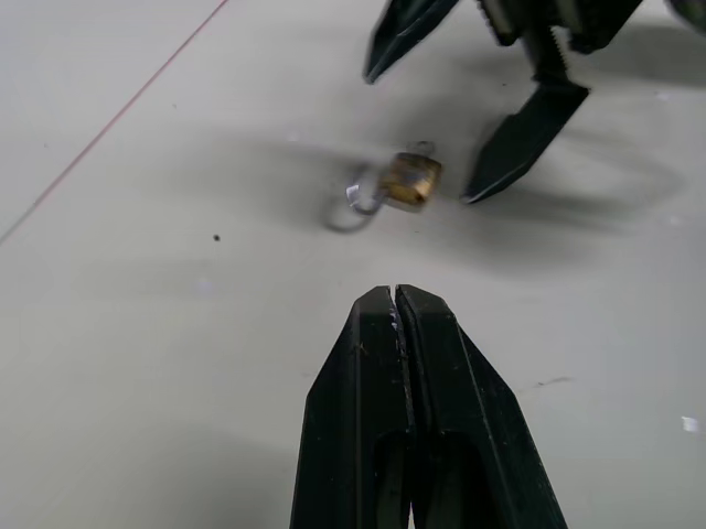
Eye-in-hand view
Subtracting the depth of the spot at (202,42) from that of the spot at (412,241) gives -8.4 centimeters.
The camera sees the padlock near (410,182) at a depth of 19.3 centimeters.
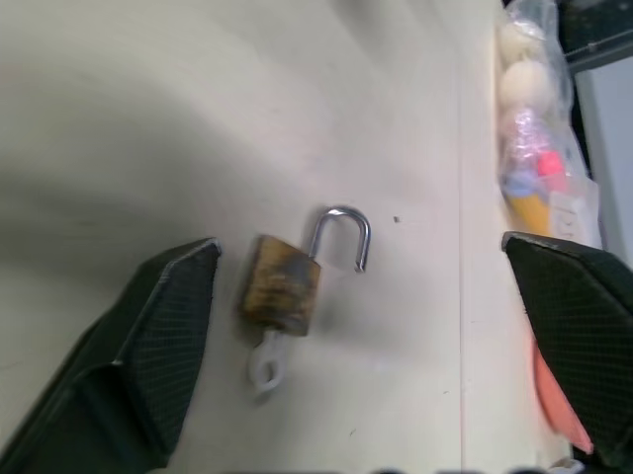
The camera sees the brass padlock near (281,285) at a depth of 10.6 centimeters.
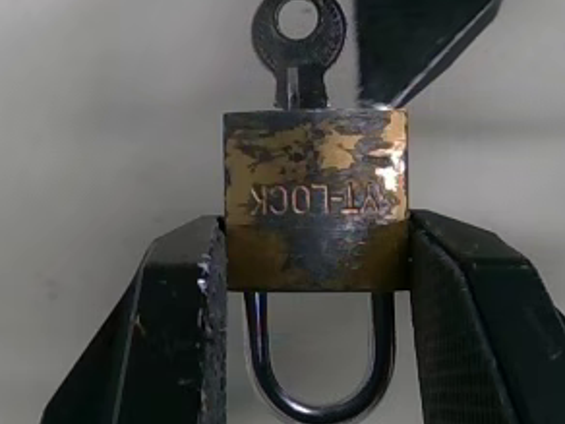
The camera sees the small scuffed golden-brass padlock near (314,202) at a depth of 9.6 centimeters.
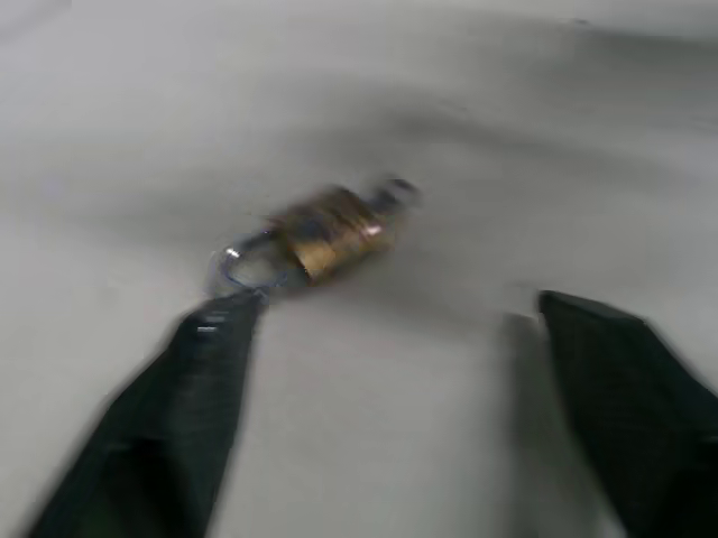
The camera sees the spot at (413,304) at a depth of 10.6 centimeters.
